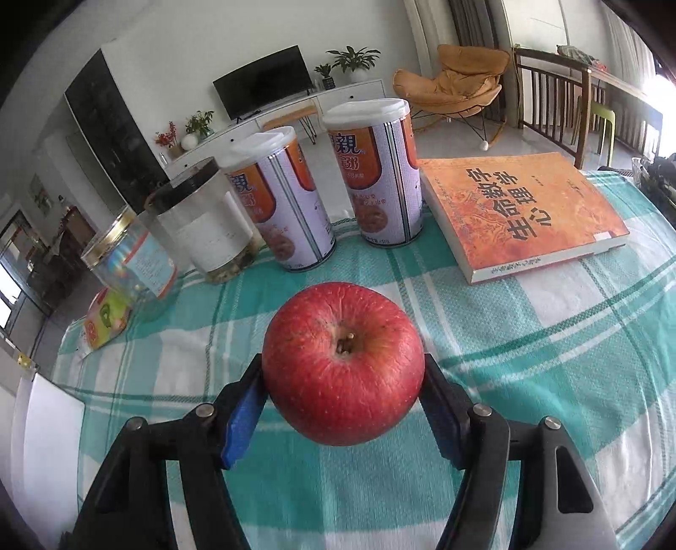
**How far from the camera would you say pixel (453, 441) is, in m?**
0.063 m

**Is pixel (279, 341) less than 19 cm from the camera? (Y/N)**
Y

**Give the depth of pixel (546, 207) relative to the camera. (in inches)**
6.6 in

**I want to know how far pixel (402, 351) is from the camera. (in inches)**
3.5 in

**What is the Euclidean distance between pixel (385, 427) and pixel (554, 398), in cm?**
11.8 cm

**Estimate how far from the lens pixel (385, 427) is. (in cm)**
8.2 cm

